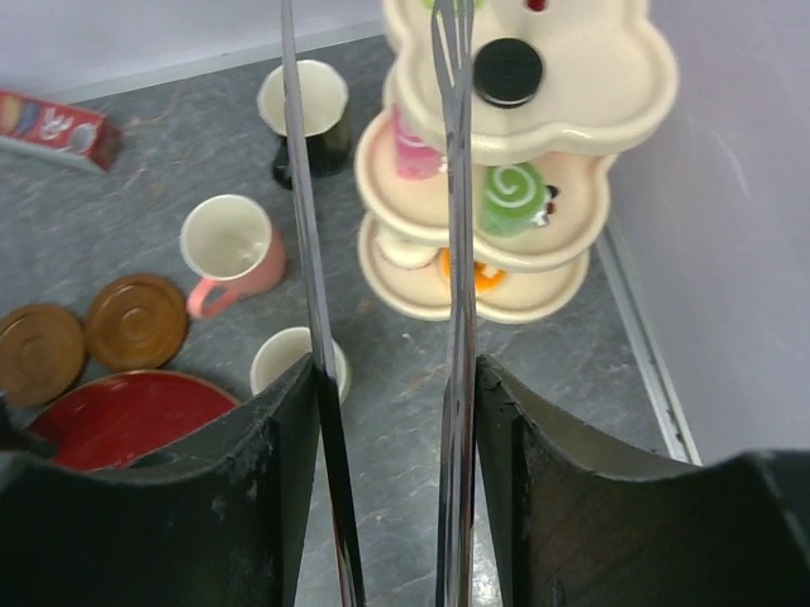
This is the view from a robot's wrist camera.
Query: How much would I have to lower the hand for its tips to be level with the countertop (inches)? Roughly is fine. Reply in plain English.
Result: The tool tip's height over the countertop is 15 inches.
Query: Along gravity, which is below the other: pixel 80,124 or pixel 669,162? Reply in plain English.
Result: Of pixel 80,124 and pixel 669,162, pixel 80,124 is lower.
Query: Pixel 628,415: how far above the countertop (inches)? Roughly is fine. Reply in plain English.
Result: Measured up from the countertop, pixel 628,415 is at 0 inches.
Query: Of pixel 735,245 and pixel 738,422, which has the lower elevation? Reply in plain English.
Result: The one that's lower is pixel 738,422.
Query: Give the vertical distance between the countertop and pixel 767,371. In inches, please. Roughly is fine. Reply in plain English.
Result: Measured up from the countertop, pixel 767,371 is at 4 inches.
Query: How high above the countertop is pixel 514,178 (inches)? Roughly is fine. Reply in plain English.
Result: Measured up from the countertop, pixel 514,178 is at 7 inches.
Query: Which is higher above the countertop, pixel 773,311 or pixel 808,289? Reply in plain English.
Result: Of pixel 773,311 and pixel 808,289, pixel 808,289 is higher.
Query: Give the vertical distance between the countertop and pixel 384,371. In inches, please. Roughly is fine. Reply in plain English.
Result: Pixel 384,371 is 0 inches above the countertop.
